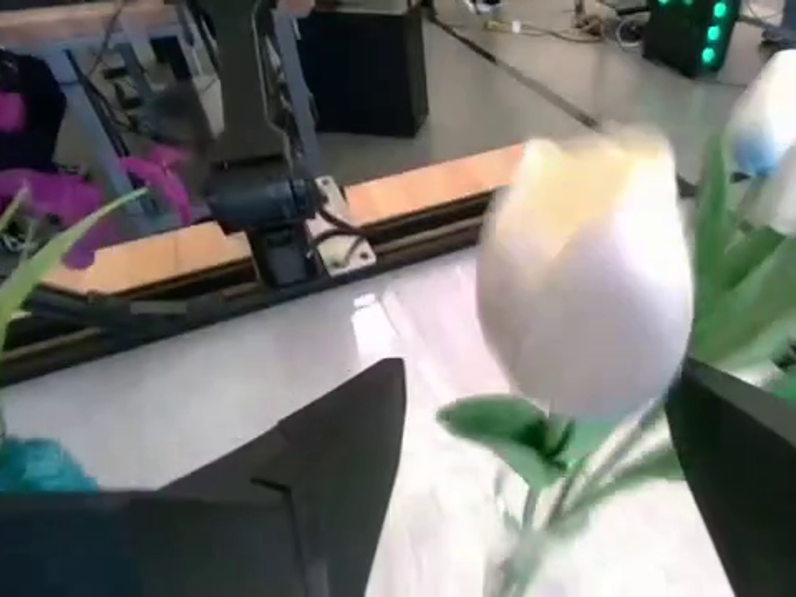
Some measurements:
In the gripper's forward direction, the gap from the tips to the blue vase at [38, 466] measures 12.5 centimetres.
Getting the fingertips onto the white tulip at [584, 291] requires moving 0.6 centimetres to the right, 2.6 centimetres up and 1.6 centimetres back.
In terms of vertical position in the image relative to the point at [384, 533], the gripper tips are further up.
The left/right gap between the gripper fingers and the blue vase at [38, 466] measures 23.2 centimetres to the left.
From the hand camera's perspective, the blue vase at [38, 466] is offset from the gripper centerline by 12.0 centimetres down.
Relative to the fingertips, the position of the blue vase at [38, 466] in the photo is lower.
